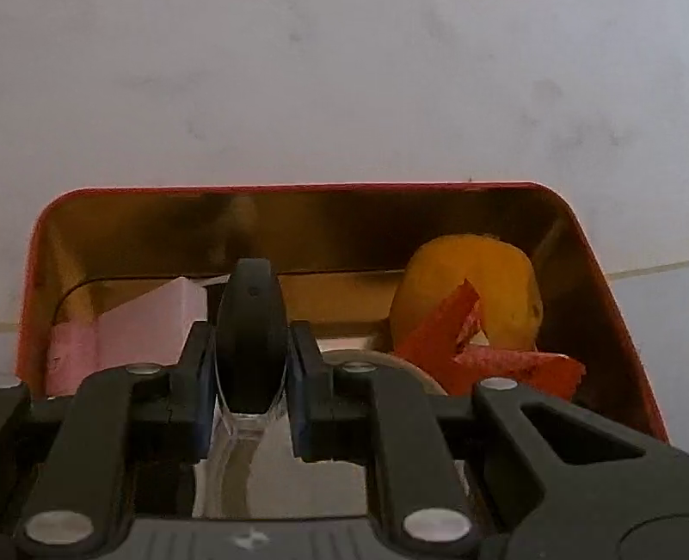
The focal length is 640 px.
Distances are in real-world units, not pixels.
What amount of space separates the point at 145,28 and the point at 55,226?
193mm

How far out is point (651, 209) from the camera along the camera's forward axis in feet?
1.089

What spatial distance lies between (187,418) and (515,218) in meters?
0.169

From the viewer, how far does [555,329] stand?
9.14 inches

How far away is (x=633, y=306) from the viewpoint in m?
0.291

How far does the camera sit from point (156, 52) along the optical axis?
12.60 inches

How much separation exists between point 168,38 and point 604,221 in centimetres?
25.7

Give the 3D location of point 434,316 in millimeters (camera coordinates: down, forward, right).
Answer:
(11, 196, 28)

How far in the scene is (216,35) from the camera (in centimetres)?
33.7

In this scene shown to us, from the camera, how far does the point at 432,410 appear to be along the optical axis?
0.094 meters

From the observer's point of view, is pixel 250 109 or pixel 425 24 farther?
pixel 425 24

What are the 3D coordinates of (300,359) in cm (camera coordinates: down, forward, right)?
(1.5, 12.1, -0.8)

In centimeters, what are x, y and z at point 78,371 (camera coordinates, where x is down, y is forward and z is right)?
(3.1, 19.3, -8.4)

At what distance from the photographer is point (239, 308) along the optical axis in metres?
0.133

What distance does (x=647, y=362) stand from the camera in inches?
10.83

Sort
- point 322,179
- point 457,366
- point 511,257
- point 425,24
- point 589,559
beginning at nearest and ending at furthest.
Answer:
point 589,559, point 457,366, point 511,257, point 322,179, point 425,24

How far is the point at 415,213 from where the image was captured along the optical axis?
225 mm

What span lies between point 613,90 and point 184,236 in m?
0.313

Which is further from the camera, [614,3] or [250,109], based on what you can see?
[614,3]

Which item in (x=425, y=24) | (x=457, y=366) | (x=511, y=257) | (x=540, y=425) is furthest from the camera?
(x=425, y=24)

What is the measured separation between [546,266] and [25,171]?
22.5 centimetres

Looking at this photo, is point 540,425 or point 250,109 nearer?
point 540,425

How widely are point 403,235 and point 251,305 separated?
0.112 m
